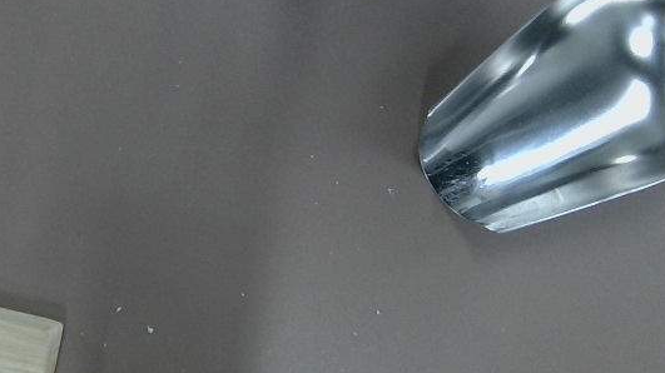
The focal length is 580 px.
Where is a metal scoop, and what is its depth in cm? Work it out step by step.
Location: (575, 123)
Opposite edges: (541, 11), (603, 201)
Span in pixels = sqrt((603 - 541)^2 + (201 - 11)^2) = 200 px
Actual span: about 9.5 cm
Depth = focal length * actual span / span in pixels = 580 * 9.5 / 200 = 27.6 cm
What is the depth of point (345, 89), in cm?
29.6
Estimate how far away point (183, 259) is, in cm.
29.9
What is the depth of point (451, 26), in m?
0.294
